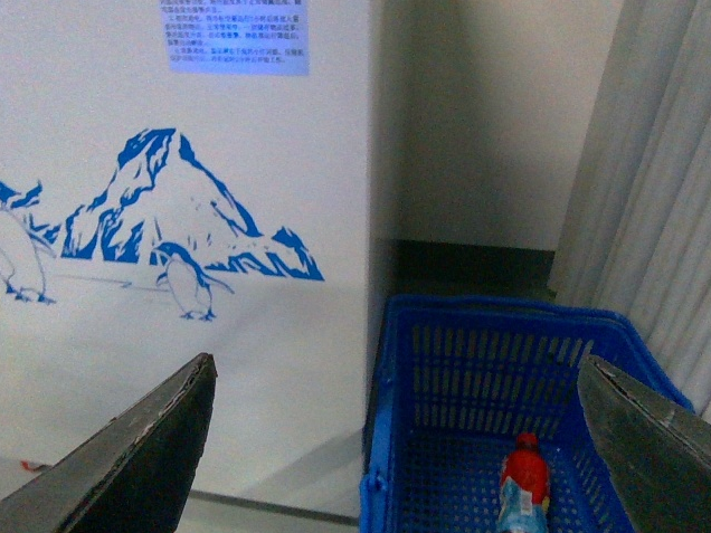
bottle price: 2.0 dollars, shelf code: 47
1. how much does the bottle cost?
the bottle costs 2.0 dollars.
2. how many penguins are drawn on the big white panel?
two penguins
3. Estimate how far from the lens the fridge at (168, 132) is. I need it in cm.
The fridge at (168, 132) is at a depth of 31.5cm.
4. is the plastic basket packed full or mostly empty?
it's mostly empty, with just a single item lying in it.
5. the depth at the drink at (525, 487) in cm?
Along the camera's viewing axis, the drink at (525, 487) is 60.7cm out.
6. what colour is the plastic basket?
dark blue
